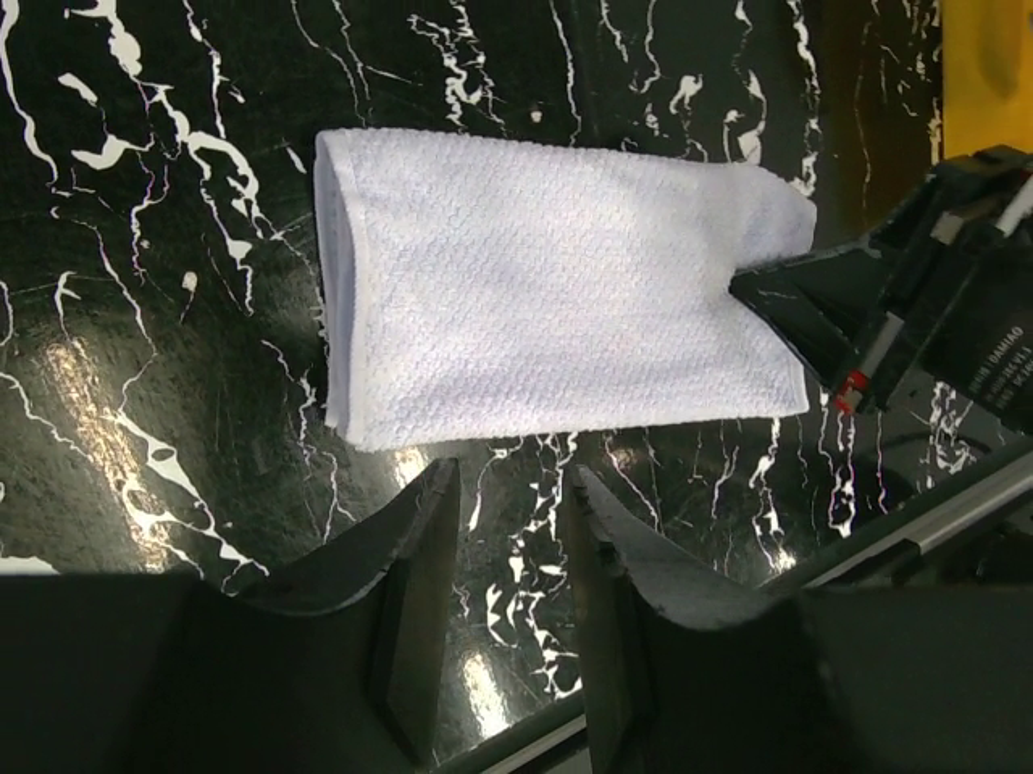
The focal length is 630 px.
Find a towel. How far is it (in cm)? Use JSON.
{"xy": [522, 289], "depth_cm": 26.2}
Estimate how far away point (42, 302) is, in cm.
21.1
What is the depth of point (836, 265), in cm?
26.7
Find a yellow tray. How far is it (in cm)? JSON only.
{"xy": [988, 33], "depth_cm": 33.2}
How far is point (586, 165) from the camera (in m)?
0.26
